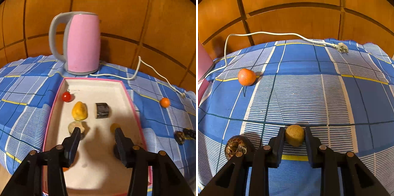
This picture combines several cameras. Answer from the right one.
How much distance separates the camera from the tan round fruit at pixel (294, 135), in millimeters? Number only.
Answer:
102
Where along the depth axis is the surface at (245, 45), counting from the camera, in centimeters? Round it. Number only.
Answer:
34
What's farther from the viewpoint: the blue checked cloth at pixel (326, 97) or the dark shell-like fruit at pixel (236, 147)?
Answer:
blue checked cloth
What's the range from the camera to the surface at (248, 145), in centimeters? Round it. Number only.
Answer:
9
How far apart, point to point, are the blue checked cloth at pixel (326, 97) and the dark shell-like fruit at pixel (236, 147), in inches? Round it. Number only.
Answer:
6
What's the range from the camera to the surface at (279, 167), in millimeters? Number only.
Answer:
91
